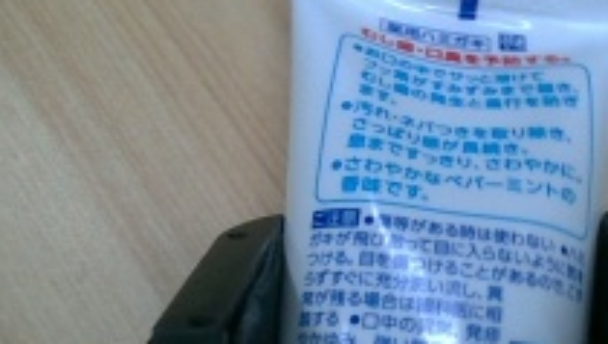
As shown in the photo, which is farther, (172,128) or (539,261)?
(172,128)

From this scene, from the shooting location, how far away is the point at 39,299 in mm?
115

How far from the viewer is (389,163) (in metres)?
0.082

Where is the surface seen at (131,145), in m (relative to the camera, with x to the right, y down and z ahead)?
(-0.031, -0.005, 0.121)

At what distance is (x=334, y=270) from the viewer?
79 millimetres

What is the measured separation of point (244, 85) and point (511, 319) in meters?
0.068

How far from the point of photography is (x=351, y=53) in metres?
0.089

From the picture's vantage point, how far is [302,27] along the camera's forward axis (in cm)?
9.3

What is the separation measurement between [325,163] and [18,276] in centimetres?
6.5

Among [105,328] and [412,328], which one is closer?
[412,328]

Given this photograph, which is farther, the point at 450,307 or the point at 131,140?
the point at 131,140

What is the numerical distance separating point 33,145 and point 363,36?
0.068 metres

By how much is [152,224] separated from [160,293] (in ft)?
0.041

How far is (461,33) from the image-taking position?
8.8cm

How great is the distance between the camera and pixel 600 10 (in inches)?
3.52

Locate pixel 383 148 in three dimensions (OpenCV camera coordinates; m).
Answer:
(0.011, -0.003, 0.083)

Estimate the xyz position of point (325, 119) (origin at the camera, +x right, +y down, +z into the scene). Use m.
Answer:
(0.003, -0.007, 0.086)

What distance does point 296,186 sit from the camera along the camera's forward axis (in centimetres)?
8.6

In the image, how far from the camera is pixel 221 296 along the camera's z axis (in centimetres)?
7.2

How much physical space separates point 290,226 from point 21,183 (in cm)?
6.1

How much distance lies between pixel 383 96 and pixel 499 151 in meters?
0.017
